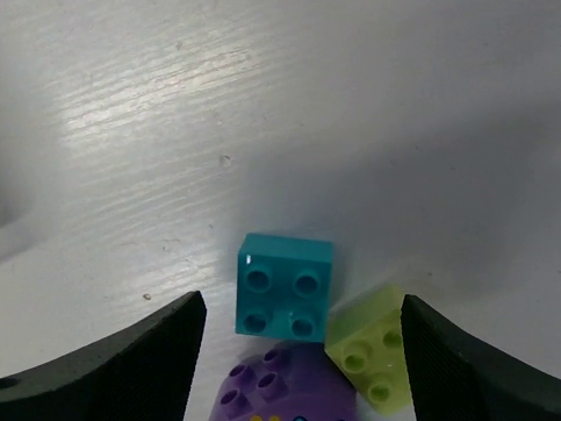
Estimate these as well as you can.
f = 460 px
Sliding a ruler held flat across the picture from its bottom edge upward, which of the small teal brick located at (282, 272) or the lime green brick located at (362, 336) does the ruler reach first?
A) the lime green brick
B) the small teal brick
A

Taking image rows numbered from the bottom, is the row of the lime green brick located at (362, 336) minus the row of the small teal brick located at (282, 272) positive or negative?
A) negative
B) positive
A

